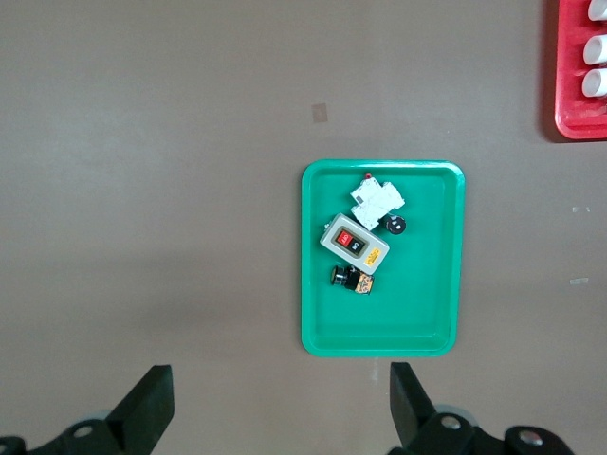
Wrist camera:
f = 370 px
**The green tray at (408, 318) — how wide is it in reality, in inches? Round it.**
10 inches.

